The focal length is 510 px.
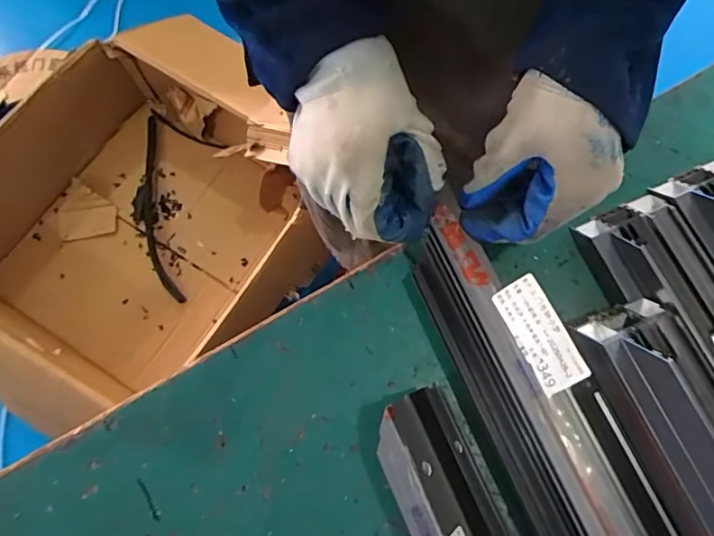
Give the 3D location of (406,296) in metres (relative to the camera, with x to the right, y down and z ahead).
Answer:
(0.040, 0.022, 0.397)

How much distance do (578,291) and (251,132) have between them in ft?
2.776

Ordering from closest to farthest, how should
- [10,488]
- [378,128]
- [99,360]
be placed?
[378,128] → [10,488] → [99,360]

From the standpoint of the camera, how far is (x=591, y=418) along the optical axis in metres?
0.332

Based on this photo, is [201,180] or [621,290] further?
[201,180]

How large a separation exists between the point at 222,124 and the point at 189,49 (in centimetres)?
18.3

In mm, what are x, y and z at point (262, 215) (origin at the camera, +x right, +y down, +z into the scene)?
(-224, -129, 1268)

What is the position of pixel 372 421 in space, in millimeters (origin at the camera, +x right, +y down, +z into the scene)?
(13, 112, 375)

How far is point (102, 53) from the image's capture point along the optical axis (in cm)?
119.9

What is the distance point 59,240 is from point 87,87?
36.3 centimetres

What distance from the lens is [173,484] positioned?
1.213 feet

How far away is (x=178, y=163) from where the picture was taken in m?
1.324

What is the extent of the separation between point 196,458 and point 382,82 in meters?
0.285

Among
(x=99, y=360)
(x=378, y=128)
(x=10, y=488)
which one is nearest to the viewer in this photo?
(x=378, y=128)

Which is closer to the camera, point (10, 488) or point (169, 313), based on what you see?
point (10, 488)

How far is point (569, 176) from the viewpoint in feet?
0.887

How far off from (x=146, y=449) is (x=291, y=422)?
0.103 metres

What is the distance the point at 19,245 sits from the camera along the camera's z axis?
4.148 feet

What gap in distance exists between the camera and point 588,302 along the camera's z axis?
1.272 feet

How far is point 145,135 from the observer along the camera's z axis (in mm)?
1373

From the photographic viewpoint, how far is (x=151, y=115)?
1.367 metres

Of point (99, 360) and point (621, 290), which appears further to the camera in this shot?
point (99, 360)

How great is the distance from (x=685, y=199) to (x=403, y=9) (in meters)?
0.272
